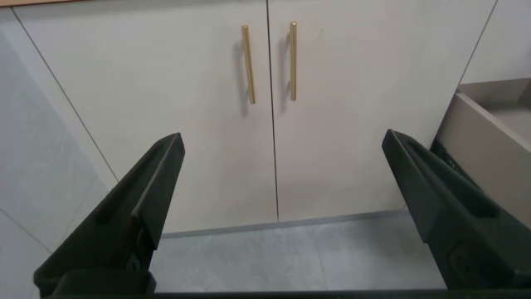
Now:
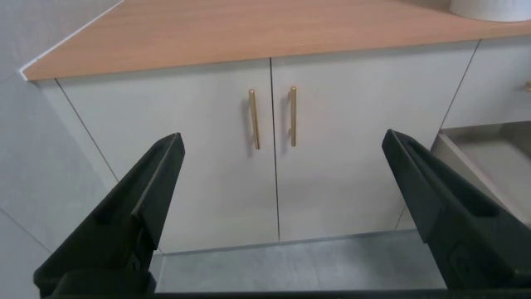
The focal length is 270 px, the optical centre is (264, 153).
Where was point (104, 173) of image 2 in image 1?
[81, 136]
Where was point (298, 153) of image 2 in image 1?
[298, 110]
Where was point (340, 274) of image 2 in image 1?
[345, 258]
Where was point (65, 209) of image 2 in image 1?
[30, 168]
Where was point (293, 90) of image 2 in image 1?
[293, 26]
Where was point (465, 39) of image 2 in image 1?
out of view
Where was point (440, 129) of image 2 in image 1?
[459, 87]
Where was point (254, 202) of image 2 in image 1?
[250, 173]
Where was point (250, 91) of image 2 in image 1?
[244, 28]
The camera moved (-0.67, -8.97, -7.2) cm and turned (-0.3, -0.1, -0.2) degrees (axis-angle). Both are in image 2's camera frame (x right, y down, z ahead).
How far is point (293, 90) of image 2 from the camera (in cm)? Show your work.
Match in image 1: (293, 26)
Lens distortion: small
Corrected for the turn = (293, 26) rotated by (0.3, 0.1, 0.2) degrees = (294, 24)
Shift in y = 24 - 90 = -66 px
Pixels from centre = 24 - 153 = -129 px
Depth = (focal length * move down - pixels from centre * move ahead) / shift = (270 * (-8.97) - (-129) * (-7.2)) / (-66) = (-2421.9 - 928.8) / (-66) = -3350.7 / (-66) = 50.8 cm
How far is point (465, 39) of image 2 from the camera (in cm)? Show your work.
Match in image 1: out of view, so can't triangulate
Depth ~ 47.7 cm
